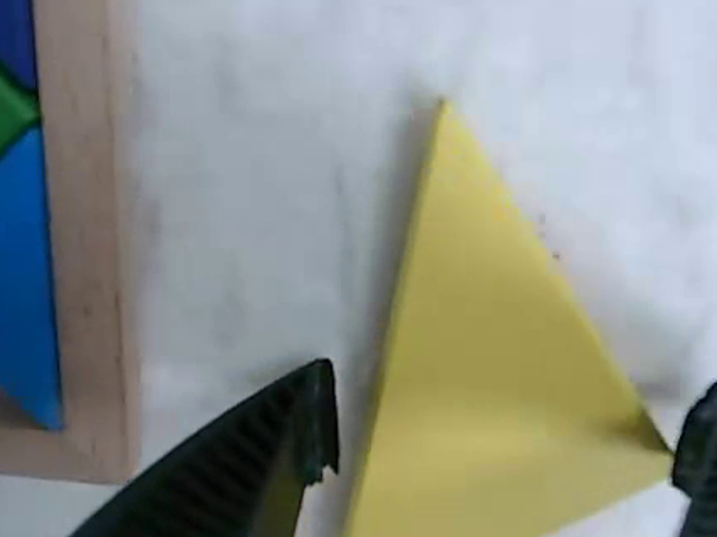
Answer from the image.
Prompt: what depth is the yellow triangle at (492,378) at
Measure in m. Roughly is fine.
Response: 0.11 meters

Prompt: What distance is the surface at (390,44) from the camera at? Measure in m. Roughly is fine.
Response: 0.10 meters

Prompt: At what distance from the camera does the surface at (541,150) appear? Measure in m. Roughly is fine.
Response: 0.11 meters

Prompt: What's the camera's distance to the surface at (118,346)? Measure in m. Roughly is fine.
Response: 0.11 meters

